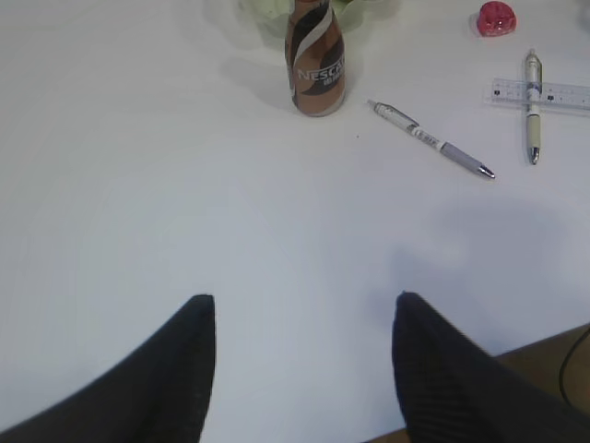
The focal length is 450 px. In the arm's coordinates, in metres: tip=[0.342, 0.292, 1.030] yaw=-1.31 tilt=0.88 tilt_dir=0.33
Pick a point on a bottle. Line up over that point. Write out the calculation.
Bottle: at (314, 43)
Where the gripper would land: (327, 416)
Error right in the image ≈ -0.002 m
Error up in the image ≈ 0.291 m
Image right, in the arm's axes = (cos(yaw), sin(yaw)) = (cos(-1.31), sin(-1.31)) = (0.258, -0.966)
Image up, in the arm's axes = (-sin(yaw), cos(yaw)) = (0.966, 0.258)
Move = error right · image right + error up · image up = -0.002 · (0.258, -0.966) + 0.291 · (0.966, 0.258) = (0.281, 0.077) m
Target = tip + move = (0.342, 0.292) + (0.281, 0.077) = (0.623, 0.369) m
Length of the move = √(0.281² + 0.077²) = 0.291 m
Already lined up (within 0.02 m)? 0.291 ≥ 0.02, so no
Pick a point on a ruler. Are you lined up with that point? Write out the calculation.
Ruler: at (507, 91)
Where the gripper would land: (327, 416)
Error right in the image ≈ 0.188 m
Error up in the image ≈ 0.299 m
Image right, in the arm's axes = (cos(yaw), sin(yaw)) = (cos(-1.31), sin(-1.31)) = (0.258, -0.966)
Image up, in the arm's axes = (-sin(yaw), cos(yaw)) = (0.966, 0.258)
Move = error right · image right + error up · image up = 0.188 · (0.258, -0.966) + 0.299 · (0.966, 0.258) = (0.337, -0.104) m
Target = tip + move = (0.342, 0.292) + (0.337, -0.104) = (0.679, 0.188) m
Length of the move = √(0.337² + (-0.104)²) = 0.353 m
Lined up (within 0.02 m)? 0.353 ≥ 0.02, so no
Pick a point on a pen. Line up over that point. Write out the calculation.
Pen: at (394, 115)
Where the gripper would land: (327, 416)
Error right in the image ≈ 0.075 m
Error up in the image ≈ 0.277 m
Image right, in the arm's axes = (cos(yaw), sin(yaw)) = (cos(-1.31), sin(-1.31)) = (0.258, -0.966)
Image up, in the arm's axes = (-sin(yaw), cos(yaw)) = (0.966, 0.258)
Move = error right · image right + error up · image up = 0.075 · (0.258, -0.966) + 0.277 · (0.966, 0.258) = (0.287, -0.001) m
Target = tip + move = (0.342, 0.292) + (0.287, -0.001) = (0.629, 0.291) m
Length of the move = √(0.287² + (-0.001)²) = 0.287 m
Already lined up (within 0.02 m)? 0.287 ≥ 0.02, so no
